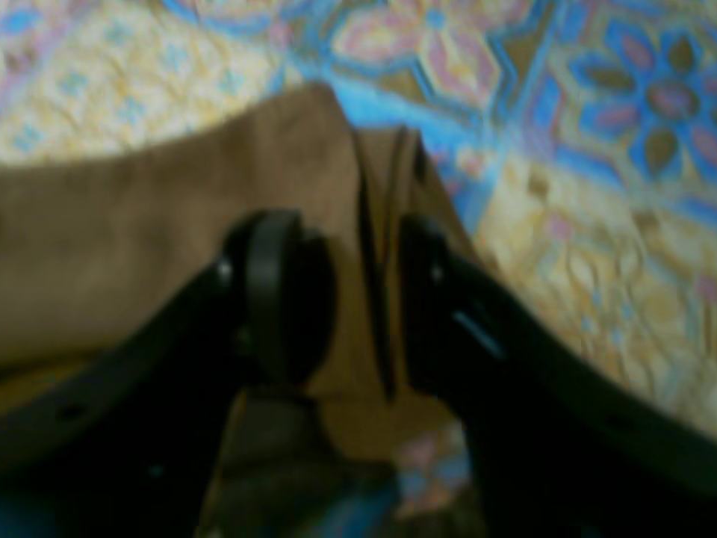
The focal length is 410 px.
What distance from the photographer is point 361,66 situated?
161 millimetres

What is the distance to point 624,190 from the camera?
0.473 ft

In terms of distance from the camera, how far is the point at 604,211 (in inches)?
5.59

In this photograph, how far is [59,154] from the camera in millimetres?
153

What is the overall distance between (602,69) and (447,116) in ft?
0.205

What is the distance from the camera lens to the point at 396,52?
0.162m

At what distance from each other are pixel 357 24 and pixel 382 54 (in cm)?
1.8

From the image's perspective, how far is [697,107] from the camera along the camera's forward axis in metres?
0.155

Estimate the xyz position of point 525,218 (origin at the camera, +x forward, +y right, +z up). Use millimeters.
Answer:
(142, 56, 17)

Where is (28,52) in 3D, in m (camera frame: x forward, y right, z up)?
(0.166, -0.141, 0.092)

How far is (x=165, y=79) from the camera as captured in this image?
6.27 inches

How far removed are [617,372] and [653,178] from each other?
70 mm

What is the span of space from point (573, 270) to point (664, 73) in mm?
91

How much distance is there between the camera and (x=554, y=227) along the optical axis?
141mm

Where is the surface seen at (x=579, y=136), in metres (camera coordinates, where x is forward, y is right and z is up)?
(0.150, 0.079, 0.048)

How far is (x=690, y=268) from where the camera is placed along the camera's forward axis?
0.136m

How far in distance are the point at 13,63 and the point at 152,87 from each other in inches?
2.56

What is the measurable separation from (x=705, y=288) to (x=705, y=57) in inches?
3.72
